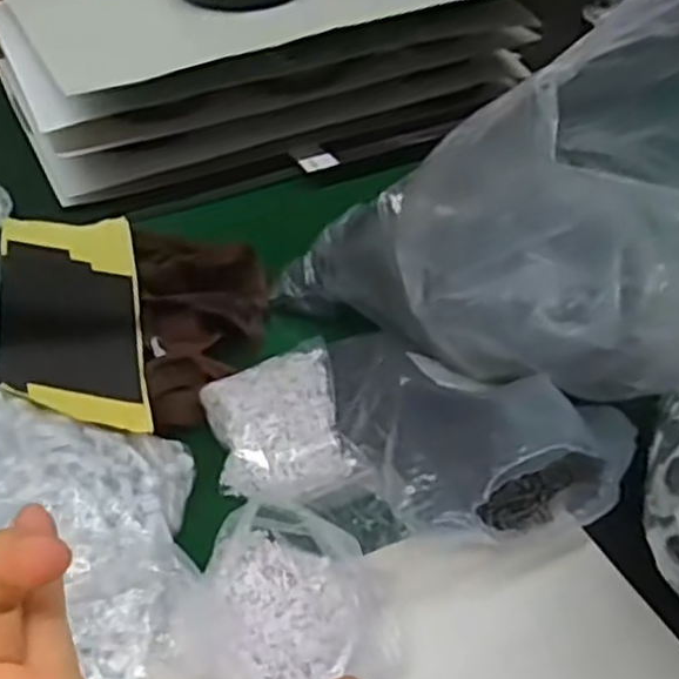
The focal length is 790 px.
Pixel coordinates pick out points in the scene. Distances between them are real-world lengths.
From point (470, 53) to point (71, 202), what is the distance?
1.418ft

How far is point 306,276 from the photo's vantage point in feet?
2.068

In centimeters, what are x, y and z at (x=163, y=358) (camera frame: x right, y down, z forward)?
(-12.5, 1.6, 54.9)

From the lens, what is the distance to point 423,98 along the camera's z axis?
0.889m

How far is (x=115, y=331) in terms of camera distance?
541 mm

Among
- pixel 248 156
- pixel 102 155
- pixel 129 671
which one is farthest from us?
pixel 248 156

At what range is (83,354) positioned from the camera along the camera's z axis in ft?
1.683

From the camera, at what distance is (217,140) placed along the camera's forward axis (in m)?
0.769

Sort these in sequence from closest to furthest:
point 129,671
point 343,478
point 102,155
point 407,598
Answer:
point 129,671
point 407,598
point 343,478
point 102,155

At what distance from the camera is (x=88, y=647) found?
388mm

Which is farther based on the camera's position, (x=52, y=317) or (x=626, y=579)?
(x=52, y=317)

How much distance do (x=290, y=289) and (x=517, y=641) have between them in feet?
1.074

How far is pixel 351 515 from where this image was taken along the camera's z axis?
16.65 inches

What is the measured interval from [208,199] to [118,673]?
0.513 metres

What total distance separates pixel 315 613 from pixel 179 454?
0.147m

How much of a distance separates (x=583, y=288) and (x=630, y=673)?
221 millimetres

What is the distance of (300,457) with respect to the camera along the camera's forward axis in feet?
1.641

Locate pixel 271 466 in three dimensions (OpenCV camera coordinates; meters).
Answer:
(-0.045, 0.084, 0.501)

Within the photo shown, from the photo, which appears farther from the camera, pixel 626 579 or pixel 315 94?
pixel 315 94

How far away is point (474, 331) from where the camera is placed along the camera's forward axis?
479 mm

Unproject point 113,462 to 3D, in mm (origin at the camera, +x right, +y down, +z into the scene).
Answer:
(-134, 73, 447)

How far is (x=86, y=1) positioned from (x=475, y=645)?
704 mm

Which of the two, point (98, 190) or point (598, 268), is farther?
point (98, 190)
